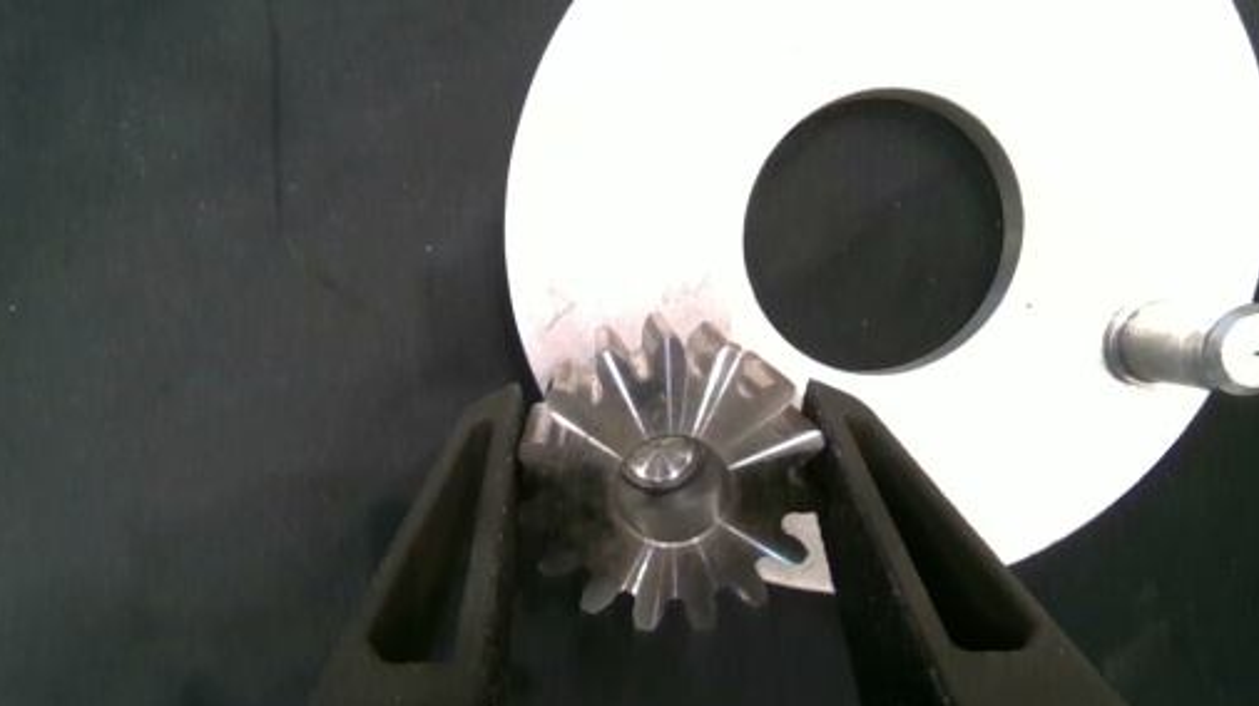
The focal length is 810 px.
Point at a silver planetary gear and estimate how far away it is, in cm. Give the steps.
Position in the image: (668, 438)
Edge pixels: (643, 628), (687, 341)
Size in the image = sqrt((687 - 643)**2 + (628 - 341)**2) = 290 px
Physical size ~ 4.1 cm
Depth = focal length * physical size / size in the image = 810 * 4.1 / 290 = 11.5 cm
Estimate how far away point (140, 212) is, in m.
0.154
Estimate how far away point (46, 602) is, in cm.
17.2
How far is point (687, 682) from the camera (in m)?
0.169
